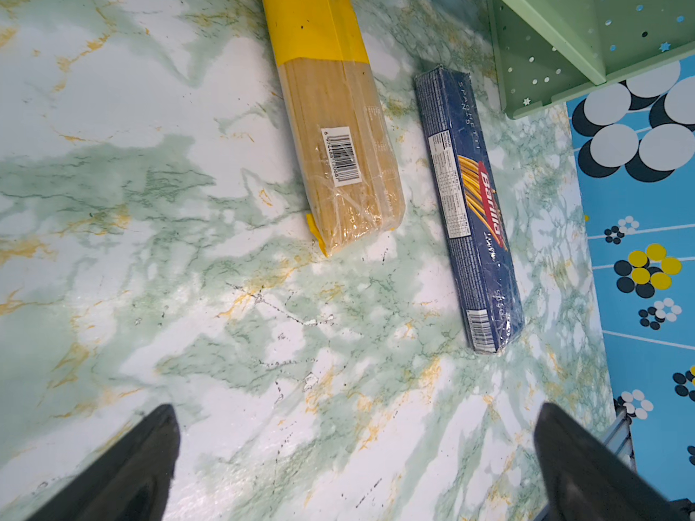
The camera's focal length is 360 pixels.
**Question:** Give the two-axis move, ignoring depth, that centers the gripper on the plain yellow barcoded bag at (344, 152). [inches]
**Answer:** Approximately 0.2 inches to the left and 0.4 inches up.

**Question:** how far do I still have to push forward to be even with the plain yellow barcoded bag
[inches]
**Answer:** 7.2 inches in the pointing direction.

